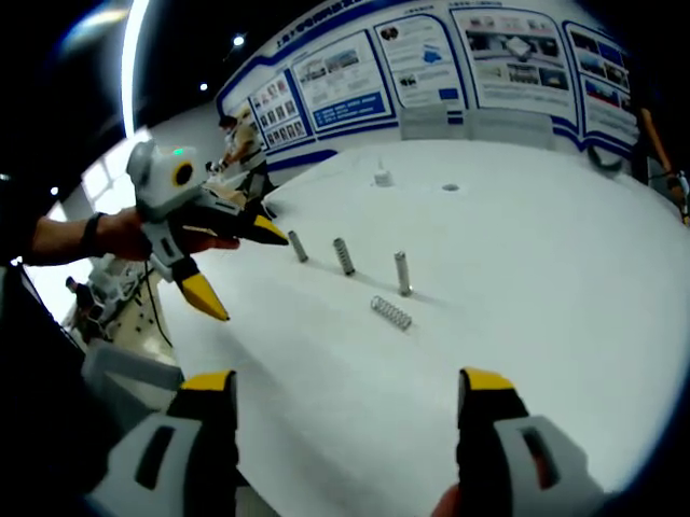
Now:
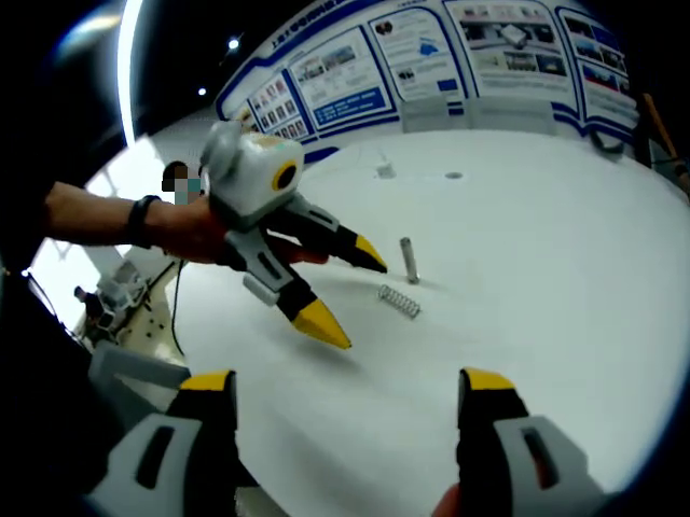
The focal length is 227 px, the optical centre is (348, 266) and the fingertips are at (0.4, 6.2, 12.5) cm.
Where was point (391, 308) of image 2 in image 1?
[383, 319]
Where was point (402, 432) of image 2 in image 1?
[396, 437]
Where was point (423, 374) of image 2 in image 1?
[416, 383]
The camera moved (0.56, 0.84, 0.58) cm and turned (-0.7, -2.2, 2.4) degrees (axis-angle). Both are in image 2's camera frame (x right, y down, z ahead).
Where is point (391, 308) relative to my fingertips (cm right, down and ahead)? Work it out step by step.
In image 1: (383, 319)
Lens distortion: small
Corrected for the turn = (383, 319) rotated by (0.7, 2.2, -2.4) degrees = (394, 315)
Shift in y = 315 − 308 = 7 px, too small to triangulate
Depth by eye ≈ 23.9 cm
Right of the camera ≈ 4.7 cm
Down from the camera ≈ 4.5 cm
From the fingertips = (right, down, depth) − fingertips = (4.7, 4.5, 23.9) − (0.4, 6.2, 12.5) = (4.3, -1.7, 11.4) cm
Between the fingers? no
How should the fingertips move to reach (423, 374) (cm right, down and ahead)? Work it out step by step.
In image 1: (416, 383)
Lens distortion: too large to triangulate
Depth by eye ≈ 17.2 cm
Right of the camera ≈ 6.4 cm
Down from the camera ≈ 9.3 cm
From the fingertips = (right, down, depth) − fingertips = (6.4, 9.3, 17.2) − (0.4, 6.2, 12.5) = (6.0, 3.1, 4.7) cm
Between the fingers? no
